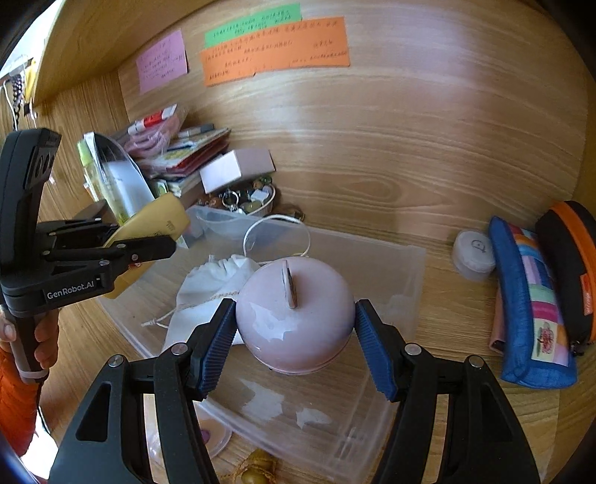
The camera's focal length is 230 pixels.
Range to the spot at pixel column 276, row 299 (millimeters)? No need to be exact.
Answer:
It's roughly 101 mm from the lens.
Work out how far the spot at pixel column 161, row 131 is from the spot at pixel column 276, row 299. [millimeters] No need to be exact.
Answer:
About 288 mm apart.
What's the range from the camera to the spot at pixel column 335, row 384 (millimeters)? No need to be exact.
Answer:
162 mm or so.
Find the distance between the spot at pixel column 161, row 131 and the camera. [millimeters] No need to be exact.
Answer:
246 mm from the camera.
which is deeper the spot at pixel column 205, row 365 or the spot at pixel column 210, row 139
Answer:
the spot at pixel column 210, row 139
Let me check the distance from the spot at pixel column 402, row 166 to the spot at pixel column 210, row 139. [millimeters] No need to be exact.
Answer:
About 248 mm, straight-line.
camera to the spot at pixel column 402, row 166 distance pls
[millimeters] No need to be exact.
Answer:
236 mm or so.
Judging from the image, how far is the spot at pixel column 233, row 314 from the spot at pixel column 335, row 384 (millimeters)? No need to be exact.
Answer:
Just about 114 mm.
